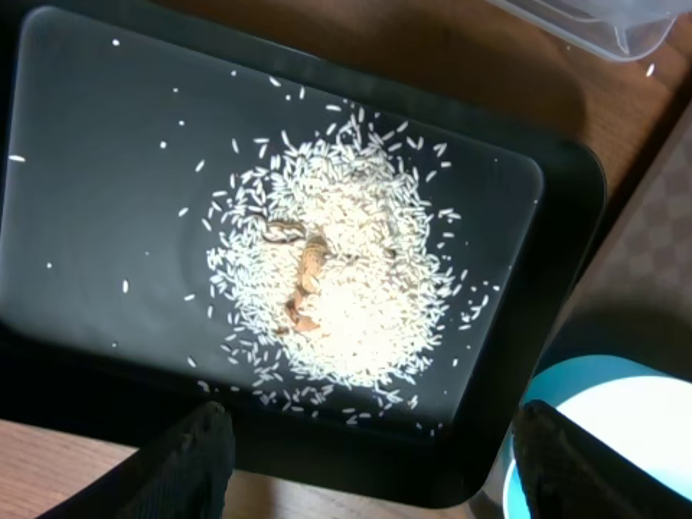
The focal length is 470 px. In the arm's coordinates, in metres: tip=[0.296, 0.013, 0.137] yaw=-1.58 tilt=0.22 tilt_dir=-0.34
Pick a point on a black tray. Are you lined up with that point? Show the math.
Black tray: pixel (69, 387)
Going straight down, the gripper lands at: (347, 261)
Error right in the picture ≈ -0.140 m
Error up in the picture ≈ -0.065 m
Picture right, in the arm's axes = (cos(yaw), sin(yaw)) = (cos(-1.58), sin(-1.58)) = (-0.009, -1.000)
Picture up, in the arm's axes = (-sin(yaw), cos(yaw)) = (1.000, -0.009)
Move = error right × picture right + error up × picture up = -0.140 × (-0.009, -1.000) + (-0.065) × (1.000, -0.009) = (-0.064, 0.141) m
Target = tip + move = (0.296, 0.013) + (-0.064, 0.141) = (0.232, 0.154) m
Length of the move = √((-0.064)² + 0.141²) = 0.155 m
Lined up (within 0.02 m)? 0.155 ≥ 0.02, so no
